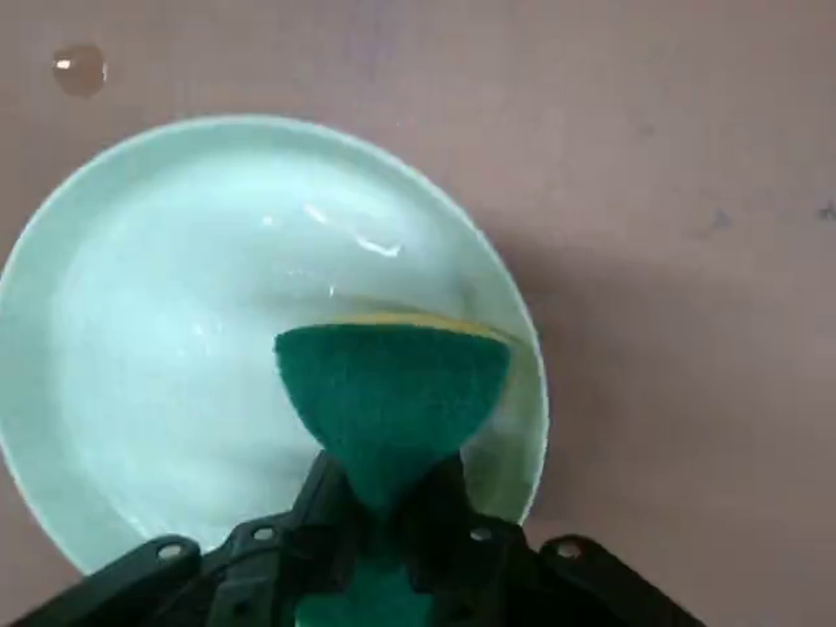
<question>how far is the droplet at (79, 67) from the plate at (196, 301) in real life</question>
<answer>3 in</answer>
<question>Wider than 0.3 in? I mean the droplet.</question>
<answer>Yes</answer>
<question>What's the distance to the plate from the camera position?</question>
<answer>7 in</answer>
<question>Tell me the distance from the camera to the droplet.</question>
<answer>6 in</answer>
